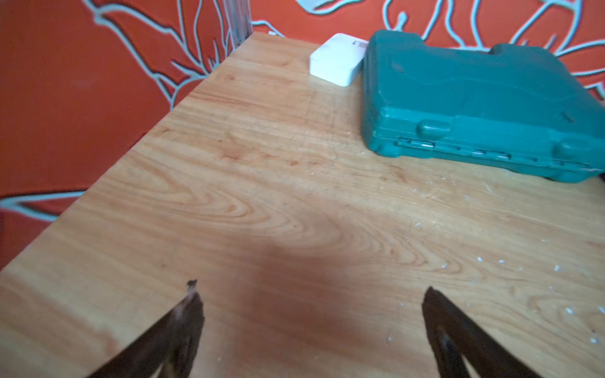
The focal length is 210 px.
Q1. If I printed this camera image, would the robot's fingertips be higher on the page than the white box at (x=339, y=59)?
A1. no

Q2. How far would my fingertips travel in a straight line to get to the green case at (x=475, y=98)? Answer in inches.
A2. 9.5 inches

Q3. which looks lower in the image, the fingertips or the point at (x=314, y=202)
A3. the fingertips

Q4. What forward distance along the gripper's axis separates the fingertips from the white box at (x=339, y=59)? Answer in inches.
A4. 11.6 inches

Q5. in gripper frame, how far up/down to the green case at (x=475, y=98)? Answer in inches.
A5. up: 2.5 inches

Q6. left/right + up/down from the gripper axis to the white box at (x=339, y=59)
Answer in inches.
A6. right: 2.0 inches, then up: 3.9 inches

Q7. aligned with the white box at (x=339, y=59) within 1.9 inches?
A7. no

